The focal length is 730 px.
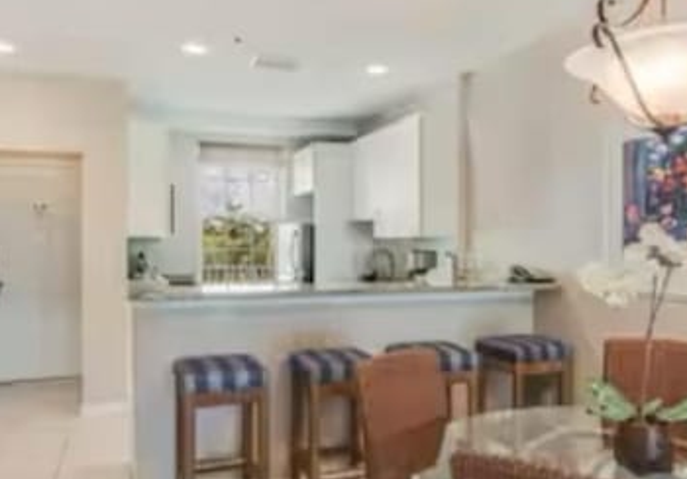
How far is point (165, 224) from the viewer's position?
21.6ft

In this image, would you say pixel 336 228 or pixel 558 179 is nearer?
pixel 558 179

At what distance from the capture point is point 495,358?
3846 millimetres

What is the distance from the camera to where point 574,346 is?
399 centimetres

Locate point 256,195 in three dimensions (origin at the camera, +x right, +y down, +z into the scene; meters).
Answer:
(-0.89, -0.47, 7.65)

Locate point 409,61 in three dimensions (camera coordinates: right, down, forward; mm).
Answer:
(445, -1198, 4840)

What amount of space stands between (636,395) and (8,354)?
5.56m

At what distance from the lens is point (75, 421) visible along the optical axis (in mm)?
5380

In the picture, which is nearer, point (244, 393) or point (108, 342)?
point (244, 393)

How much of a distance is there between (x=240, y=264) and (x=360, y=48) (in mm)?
3644

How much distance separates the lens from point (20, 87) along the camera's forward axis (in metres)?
5.36

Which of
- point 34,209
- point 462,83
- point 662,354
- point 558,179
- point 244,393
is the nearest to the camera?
point 662,354

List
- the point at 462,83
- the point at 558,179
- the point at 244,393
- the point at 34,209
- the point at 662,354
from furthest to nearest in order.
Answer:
the point at 34,209 → the point at 462,83 → the point at 558,179 → the point at 244,393 → the point at 662,354

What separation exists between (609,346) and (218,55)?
318 centimetres

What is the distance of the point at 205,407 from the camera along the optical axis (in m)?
3.31

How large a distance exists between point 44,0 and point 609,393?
3212 mm

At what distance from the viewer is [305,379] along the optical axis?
3.60 metres

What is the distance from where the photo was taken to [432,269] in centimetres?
576

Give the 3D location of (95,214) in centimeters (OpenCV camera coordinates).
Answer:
(-182, -19, 556)

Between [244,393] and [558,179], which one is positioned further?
[558,179]

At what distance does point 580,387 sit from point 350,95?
314 cm

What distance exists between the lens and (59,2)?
12.1ft

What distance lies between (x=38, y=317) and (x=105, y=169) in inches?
71.3
